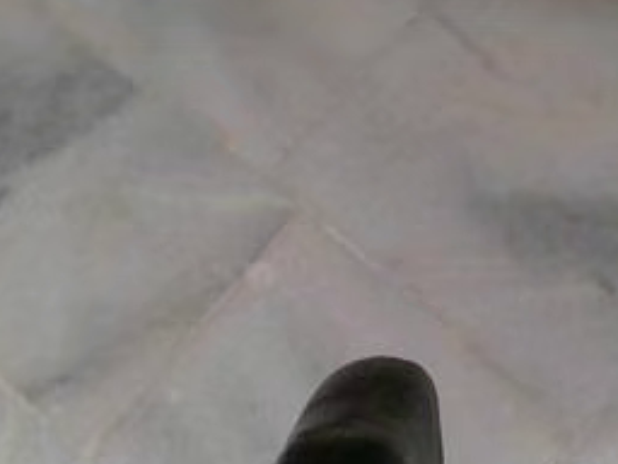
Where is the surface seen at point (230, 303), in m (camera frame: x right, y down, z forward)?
(-0.057, 0.055, 0.751)

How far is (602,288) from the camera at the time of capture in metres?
0.69

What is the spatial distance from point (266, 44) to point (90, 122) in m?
0.16

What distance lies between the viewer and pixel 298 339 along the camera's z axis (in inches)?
28.63

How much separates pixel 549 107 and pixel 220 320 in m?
0.30

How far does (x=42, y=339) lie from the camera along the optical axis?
77.6 centimetres

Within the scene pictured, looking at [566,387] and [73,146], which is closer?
[566,387]

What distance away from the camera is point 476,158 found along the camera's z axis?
75.4 cm

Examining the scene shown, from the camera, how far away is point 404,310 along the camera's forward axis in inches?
28.26

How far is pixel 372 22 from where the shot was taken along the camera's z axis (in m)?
0.82

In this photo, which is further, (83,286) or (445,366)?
(83,286)

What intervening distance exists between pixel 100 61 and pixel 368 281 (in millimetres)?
314

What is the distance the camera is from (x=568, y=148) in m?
0.74

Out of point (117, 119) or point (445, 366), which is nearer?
point (445, 366)

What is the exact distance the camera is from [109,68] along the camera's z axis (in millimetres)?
866

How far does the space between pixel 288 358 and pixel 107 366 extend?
0.14m

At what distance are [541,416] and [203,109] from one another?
1.219 feet

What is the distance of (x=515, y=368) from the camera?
0.68m

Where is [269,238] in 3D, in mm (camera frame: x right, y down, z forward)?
(-29, 6, 765)

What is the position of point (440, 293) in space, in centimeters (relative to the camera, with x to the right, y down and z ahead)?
(9.8, 4.6, 71.7)

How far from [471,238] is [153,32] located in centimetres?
33.5
